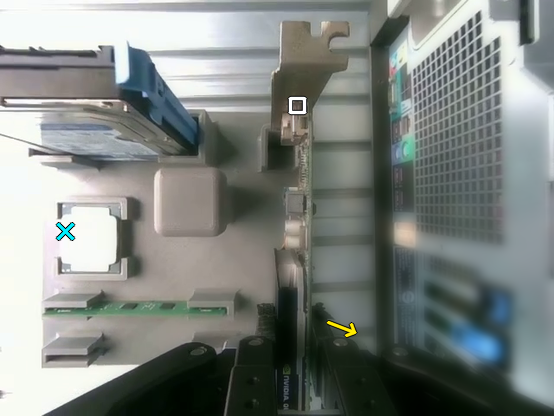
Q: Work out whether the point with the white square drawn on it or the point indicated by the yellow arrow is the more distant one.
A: the point indicated by the yellow arrow
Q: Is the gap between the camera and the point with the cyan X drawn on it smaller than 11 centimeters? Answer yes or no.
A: no
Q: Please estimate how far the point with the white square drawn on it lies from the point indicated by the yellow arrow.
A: 22 centimeters
